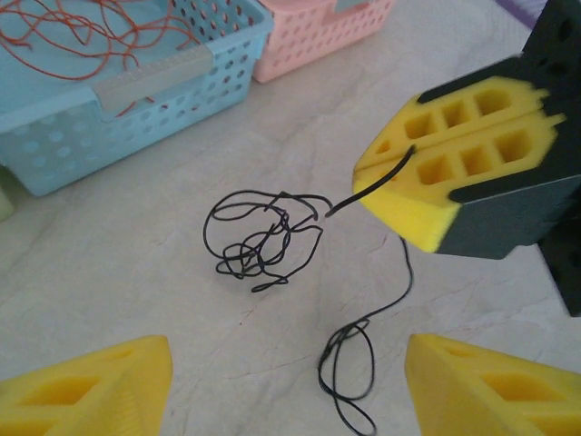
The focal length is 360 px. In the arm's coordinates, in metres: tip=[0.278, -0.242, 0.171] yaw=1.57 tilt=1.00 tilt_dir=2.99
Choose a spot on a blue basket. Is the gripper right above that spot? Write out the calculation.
Blue basket: pixel (135, 136)
Going straight down, the gripper lands at: (233, 397)
Gap right in the image ≈ -0.086 m
Gap up in the image ≈ 0.170 m
Image right, in the arm's axes = (cos(yaw), sin(yaw)) = (cos(1.57), sin(1.57)) = (0.001, 1.000)
Image up, in the arm's axes = (-sin(yaw), cos(yaw)) = (-1.000, 0.001)
Move = gap right × image right + gap up × image up = -0.086 × (0.001, 1.000) + 0.170 × (-1.000, 0.001) = (-0.170, -0.086) m
Goal = tip + move = (0.278, -0.242) + (-0.170, -0.086) = (0.108, -0.328) m
Length of the move = √((-0.170)² + (-0.086)²) = 0.191 m
Lined up (within 0.02 m)? 0.191 ≥ 0.02, so no
